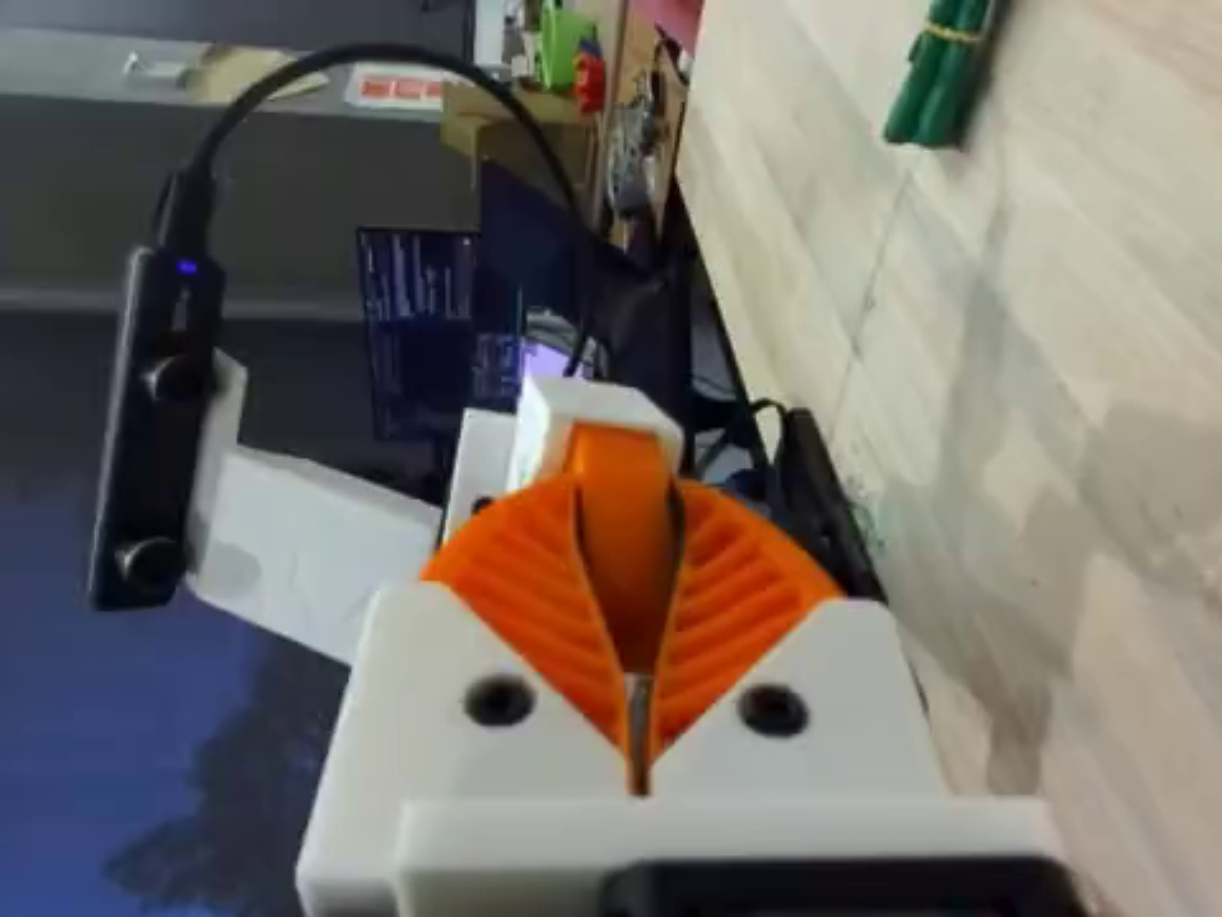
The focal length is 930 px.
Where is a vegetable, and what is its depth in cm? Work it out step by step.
Position in the image: (940, 62)
Edges: (907, 59), (979, 85)
Span in pixels = sqrt((979 - 907)^2 + (85 - 59)^2) = 77 px
True span: about 2.9 cm
Depth = focal length * true span / span in pixels = 930 * 2.9 / 77 = 35.0 cm
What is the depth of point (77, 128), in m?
2.350
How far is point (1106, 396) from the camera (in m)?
0.282
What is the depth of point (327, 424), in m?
2.686
